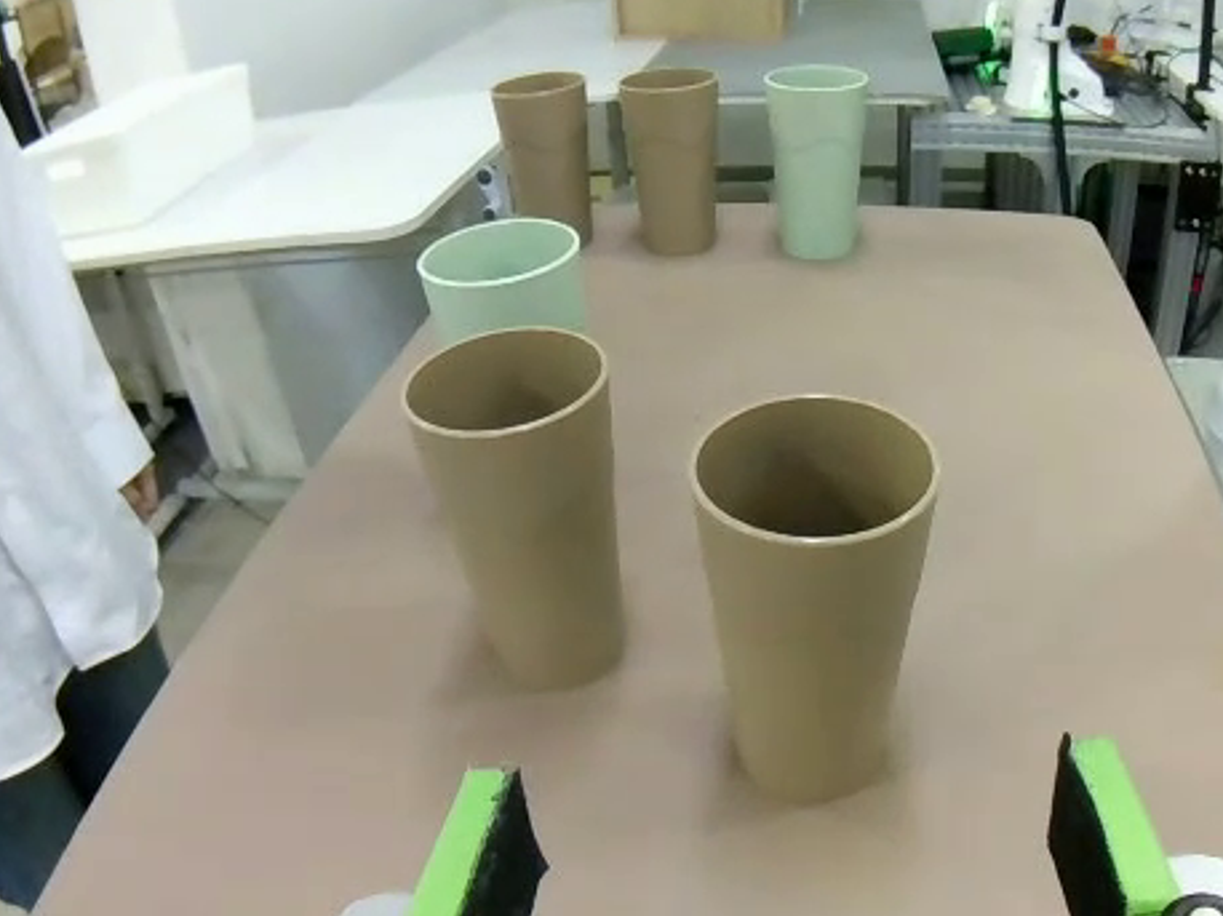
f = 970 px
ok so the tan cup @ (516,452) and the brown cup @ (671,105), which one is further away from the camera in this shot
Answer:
brown cup
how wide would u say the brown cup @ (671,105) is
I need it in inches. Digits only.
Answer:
2.8
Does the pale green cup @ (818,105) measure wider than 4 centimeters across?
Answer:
yes
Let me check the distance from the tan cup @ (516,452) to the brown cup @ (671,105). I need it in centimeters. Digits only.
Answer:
51.6
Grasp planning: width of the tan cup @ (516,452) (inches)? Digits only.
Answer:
2.8
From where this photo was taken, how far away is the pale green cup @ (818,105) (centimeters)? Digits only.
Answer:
75.1
